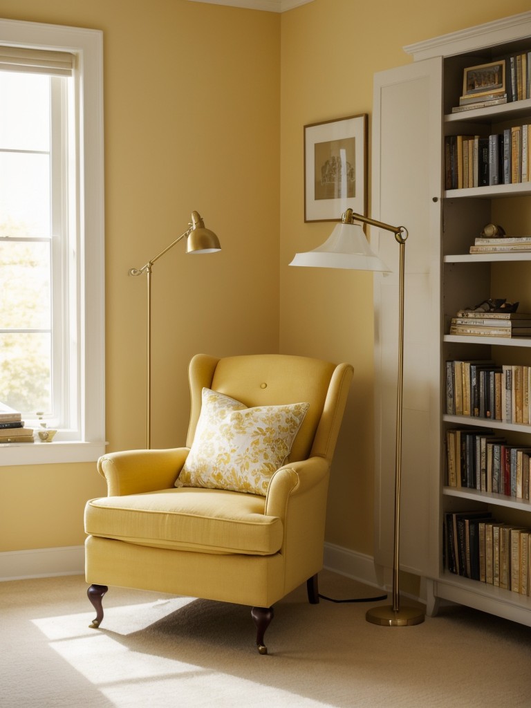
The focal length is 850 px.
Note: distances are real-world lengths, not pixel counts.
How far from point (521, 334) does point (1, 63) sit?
8.22 ft

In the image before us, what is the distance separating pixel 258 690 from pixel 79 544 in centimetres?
153

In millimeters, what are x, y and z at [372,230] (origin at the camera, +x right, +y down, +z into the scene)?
(454, -525, 3615)

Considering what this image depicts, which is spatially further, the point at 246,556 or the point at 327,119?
the point at 327,119

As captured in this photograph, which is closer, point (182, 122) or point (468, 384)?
point (468, 384)

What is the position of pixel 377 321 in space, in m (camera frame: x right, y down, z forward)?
(0.48, -0.14, 3.62)

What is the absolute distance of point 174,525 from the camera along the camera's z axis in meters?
2.98

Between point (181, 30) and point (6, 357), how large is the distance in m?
1.75

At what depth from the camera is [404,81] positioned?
3.39 meters

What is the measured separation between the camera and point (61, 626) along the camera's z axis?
3.23 m

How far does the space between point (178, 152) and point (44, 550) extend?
1.96 meters

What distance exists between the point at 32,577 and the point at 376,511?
1.59m

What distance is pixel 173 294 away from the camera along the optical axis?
13.5ft

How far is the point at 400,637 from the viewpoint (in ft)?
10.3

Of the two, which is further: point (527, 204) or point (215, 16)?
point (215, 16)

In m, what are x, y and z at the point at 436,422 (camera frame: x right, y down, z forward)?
(0.67, 0.27, 3.30)

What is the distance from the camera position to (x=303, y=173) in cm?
416

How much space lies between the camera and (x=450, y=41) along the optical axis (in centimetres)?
316

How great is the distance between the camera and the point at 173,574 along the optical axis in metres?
3.03

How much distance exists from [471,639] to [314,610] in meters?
0.64

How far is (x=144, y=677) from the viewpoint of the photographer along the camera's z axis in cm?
278
